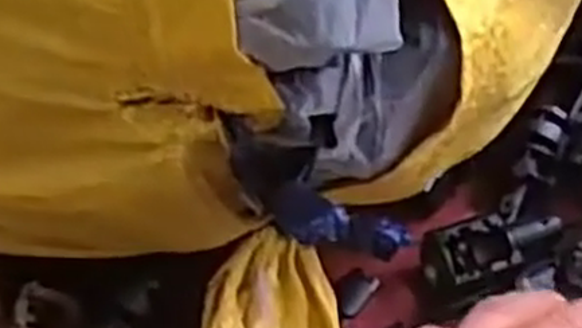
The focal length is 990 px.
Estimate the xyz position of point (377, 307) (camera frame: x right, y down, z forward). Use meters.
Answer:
(0.033, 0.054, 0.372)

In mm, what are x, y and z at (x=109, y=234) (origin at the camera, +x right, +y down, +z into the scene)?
(-53, 21, 299)

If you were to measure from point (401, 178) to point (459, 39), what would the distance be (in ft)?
0.238

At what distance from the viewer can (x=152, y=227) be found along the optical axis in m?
0.298

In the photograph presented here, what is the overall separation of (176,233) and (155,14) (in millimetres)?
102

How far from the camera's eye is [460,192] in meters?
0.392

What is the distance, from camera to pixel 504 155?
1.269ft

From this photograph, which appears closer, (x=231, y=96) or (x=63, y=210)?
(x=231, y=96)

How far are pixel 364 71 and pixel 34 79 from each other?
8.1cm

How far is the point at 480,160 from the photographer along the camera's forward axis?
389mm

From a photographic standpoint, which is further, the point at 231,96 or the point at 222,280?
the point at 222,280

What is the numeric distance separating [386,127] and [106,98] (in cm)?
7.1

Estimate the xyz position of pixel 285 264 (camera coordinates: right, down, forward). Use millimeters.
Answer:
(-2, 36, 353)

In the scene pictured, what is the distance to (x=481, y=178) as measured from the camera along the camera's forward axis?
1.277ft

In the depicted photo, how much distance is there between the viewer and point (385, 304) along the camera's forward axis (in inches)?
14.69

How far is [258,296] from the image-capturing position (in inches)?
13.60

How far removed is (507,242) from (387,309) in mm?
52

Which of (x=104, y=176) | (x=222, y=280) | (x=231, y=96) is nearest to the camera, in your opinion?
(x=231, y=96)

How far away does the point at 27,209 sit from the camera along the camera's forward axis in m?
0.286

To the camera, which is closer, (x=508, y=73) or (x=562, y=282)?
(x=508, y=73)

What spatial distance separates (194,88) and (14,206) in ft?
0.251

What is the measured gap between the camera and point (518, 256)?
0.362 metres

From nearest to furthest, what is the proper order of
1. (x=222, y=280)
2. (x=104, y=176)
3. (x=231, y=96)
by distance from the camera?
(x=231, y=96)
(x=104, y=176)
(x=222, y=280)
